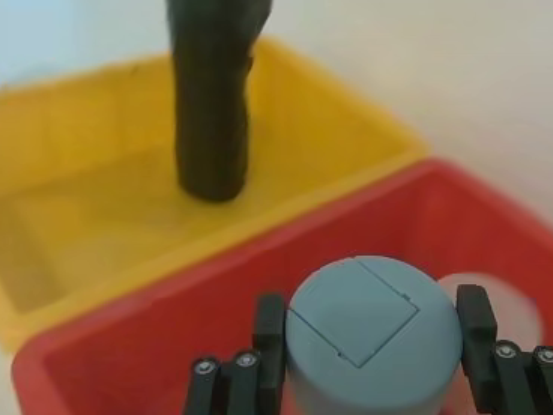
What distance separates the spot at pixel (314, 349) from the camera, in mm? Its depth is about 154 mm.
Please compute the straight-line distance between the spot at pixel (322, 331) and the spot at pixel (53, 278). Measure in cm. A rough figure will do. About 21 cm apart.
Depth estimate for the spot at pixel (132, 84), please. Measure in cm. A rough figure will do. I'd say 37 cm.
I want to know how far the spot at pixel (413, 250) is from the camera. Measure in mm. The camera is 329 mm from the spot at pixel (413, 250).
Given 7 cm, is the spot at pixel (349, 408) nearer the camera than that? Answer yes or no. no
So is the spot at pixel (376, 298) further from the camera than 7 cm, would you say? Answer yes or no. yes
